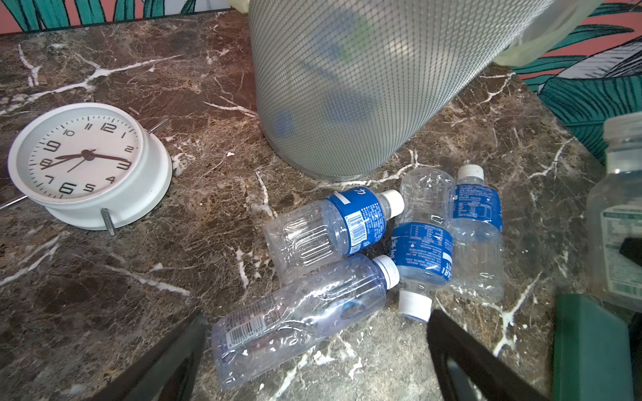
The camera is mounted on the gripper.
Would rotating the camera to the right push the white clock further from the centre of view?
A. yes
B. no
A
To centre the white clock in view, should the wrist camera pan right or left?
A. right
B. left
B
